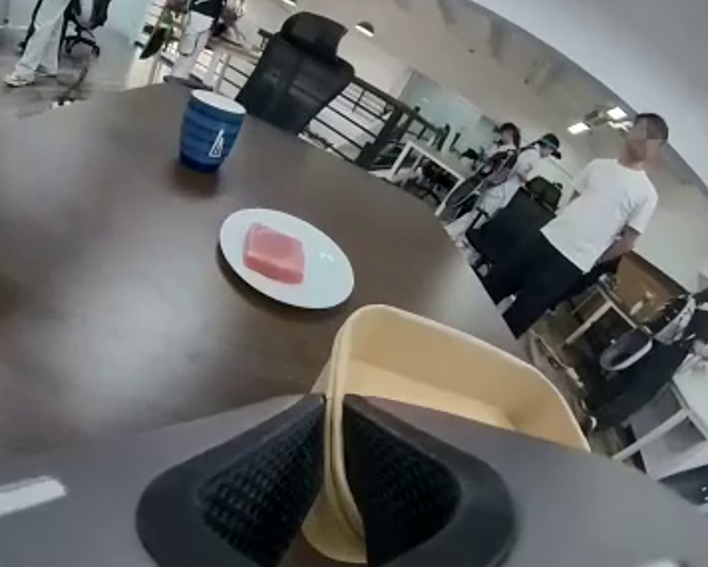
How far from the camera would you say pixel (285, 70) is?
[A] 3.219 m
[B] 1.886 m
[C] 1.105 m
[C]
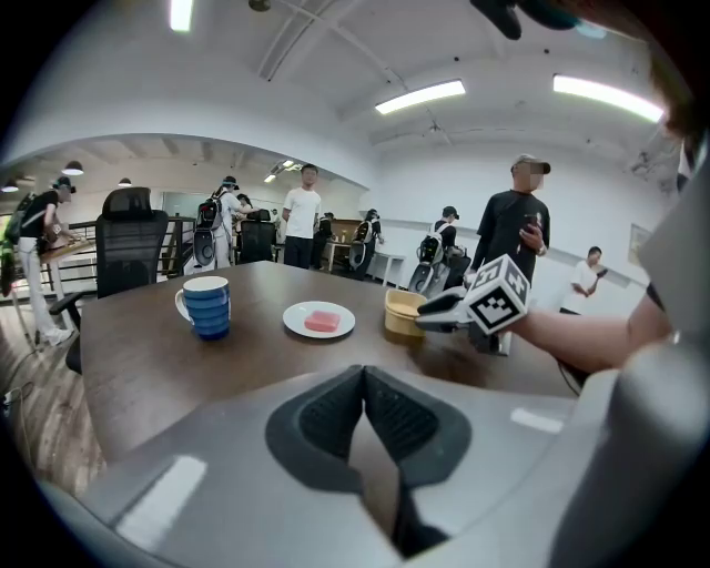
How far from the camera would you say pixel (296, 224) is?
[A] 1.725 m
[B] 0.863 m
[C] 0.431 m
[A]
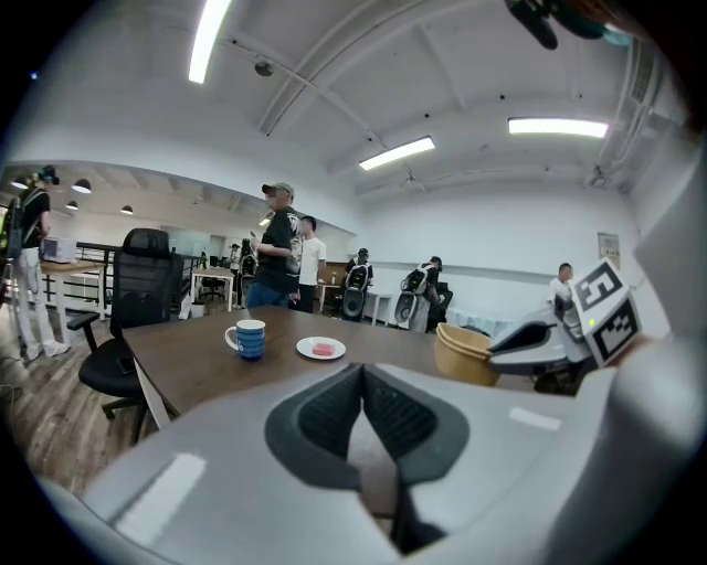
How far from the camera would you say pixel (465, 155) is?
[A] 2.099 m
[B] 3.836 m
[A]
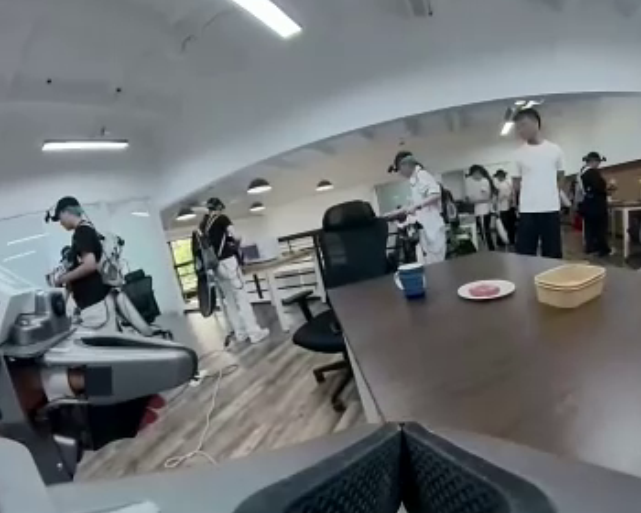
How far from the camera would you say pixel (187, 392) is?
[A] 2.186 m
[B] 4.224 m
[A]
